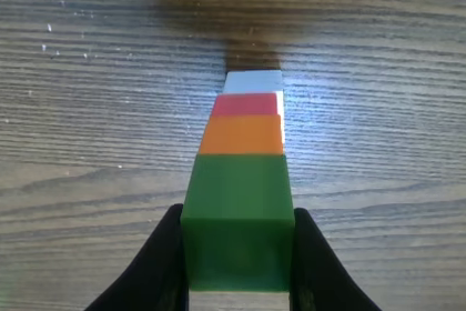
How far in front of the end effector tip, along its axis, is the red cube at pixel 247,104 in cm? 4.9
How far in front of the end effector tip, along its axis, is the orange cube at pixel 242,134 in cm? 2.6
How far in front of the end effector tip, along its axis, is the white cube at pixel 255,81 in cm? 7.8
State the distance between the gripper fingertips and the green cube at pixel 236,190. [cm] 1.3
